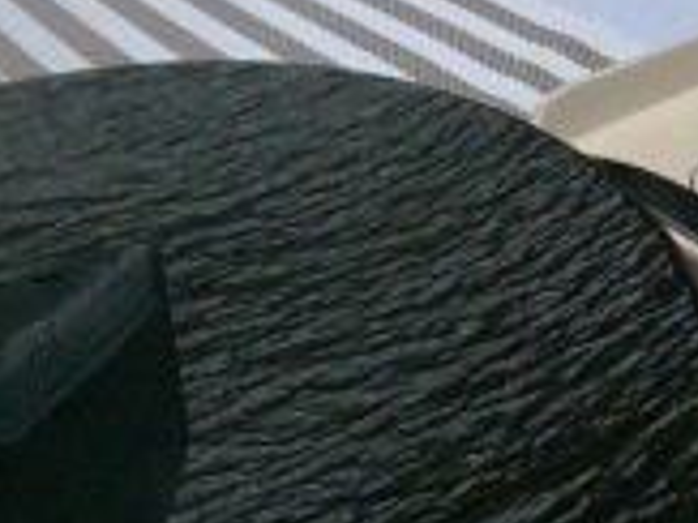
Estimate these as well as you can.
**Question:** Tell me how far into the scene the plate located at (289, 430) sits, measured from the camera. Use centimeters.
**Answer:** about 16.6 centimeters

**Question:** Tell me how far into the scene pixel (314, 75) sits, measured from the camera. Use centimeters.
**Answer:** about 24.4 centimeters

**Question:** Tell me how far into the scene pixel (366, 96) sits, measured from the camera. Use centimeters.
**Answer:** about 23.6 centimeters

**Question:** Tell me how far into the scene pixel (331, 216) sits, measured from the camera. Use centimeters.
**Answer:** about 21.2 centimeters

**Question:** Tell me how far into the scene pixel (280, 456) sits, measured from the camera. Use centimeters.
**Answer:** about 16.1 centimeters

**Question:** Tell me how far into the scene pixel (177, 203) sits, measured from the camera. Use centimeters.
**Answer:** about 22.1 centimeters

